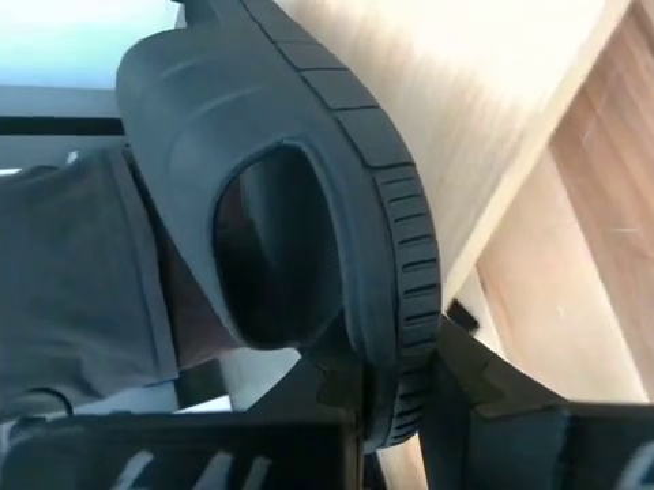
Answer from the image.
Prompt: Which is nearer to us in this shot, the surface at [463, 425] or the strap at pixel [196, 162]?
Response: I'd say the surface at [463, 425].

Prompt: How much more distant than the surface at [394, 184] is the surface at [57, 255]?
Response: Depth difference is 20.6 inches.

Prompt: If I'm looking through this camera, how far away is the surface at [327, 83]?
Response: Roughly 3.7 inches.

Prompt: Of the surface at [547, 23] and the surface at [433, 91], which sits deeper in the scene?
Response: The farther one is the surface at [433, 91].

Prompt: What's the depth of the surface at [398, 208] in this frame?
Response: Roughly 3.3 inches from the viewpoint.

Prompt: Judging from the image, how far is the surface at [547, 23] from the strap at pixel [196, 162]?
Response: Looks like 3.8 inches.

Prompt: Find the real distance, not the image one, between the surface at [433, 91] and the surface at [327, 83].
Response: Close to 2.7 inches.

